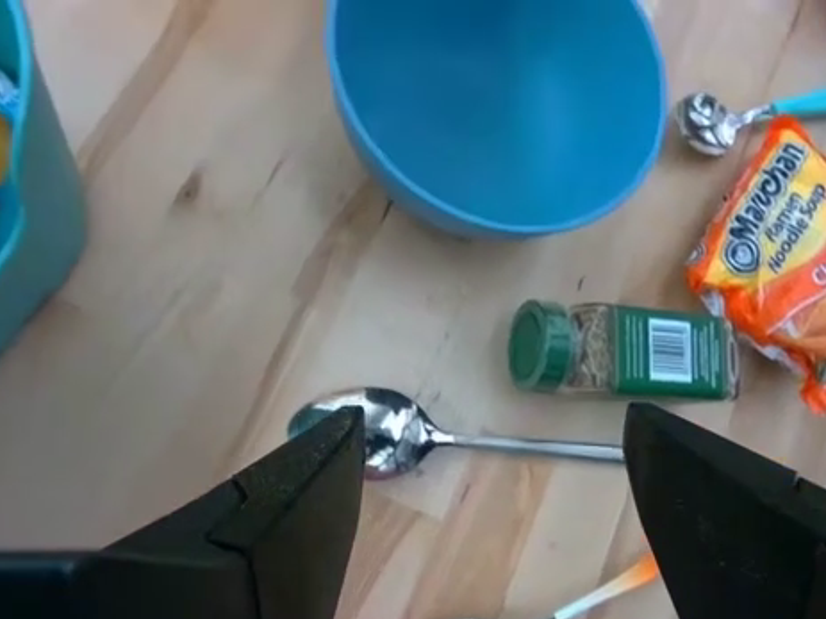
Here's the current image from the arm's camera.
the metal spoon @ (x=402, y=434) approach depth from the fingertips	13.4 centimeters
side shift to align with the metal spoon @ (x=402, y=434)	Left: 3.0 centimeters
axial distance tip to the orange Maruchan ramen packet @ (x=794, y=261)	20.4 centimeters
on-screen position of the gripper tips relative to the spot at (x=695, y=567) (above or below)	Above
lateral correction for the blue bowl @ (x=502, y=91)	Right
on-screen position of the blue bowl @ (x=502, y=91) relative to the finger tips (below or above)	Above
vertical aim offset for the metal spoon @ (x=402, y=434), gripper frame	Down: 8.1 centimeters
